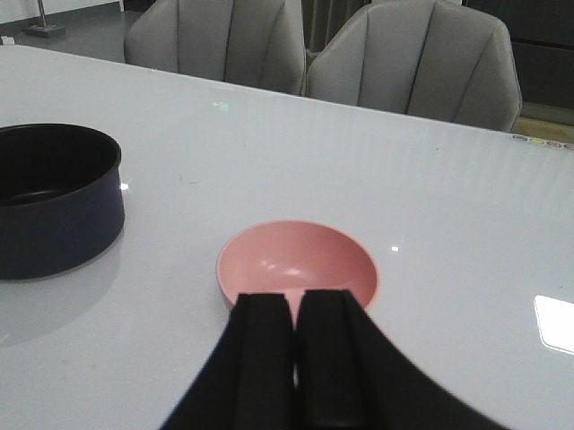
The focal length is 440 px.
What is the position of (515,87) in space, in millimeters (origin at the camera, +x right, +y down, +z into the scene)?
(481, -245, 927)

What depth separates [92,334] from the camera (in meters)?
0.37

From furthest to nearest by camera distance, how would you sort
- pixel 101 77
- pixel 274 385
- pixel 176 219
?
1. pixel 101 77
2. pixel 176 219
3. pixel 274 385

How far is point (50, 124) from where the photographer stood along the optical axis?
49.9 centimetres

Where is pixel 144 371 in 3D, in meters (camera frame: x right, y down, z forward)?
(-0.107, 0.128, 0.342)

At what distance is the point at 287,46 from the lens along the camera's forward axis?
107.1cm

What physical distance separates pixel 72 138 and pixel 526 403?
513 millimetres

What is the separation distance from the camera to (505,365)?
372 mm

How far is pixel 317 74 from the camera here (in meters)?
1.05

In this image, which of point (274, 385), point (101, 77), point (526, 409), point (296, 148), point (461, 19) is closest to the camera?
point (274, 385)

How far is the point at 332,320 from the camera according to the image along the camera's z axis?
0.10m

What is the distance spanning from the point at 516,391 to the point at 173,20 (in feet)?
3.68

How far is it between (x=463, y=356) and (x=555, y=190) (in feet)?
1.25

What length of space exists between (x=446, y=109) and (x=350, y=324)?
3.462ft

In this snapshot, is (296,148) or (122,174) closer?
(122,174)

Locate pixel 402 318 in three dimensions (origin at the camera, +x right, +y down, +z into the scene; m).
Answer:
(0.108, 0.105, 0.408)

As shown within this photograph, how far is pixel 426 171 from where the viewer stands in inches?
25.85

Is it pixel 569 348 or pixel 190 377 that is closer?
pixel 190 377

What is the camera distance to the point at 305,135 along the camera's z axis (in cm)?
73.4

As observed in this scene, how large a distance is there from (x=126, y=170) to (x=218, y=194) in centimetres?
13.8

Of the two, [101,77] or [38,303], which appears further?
[101,77]

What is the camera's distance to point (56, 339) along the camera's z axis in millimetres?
360

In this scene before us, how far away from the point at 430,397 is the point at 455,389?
0.32 m
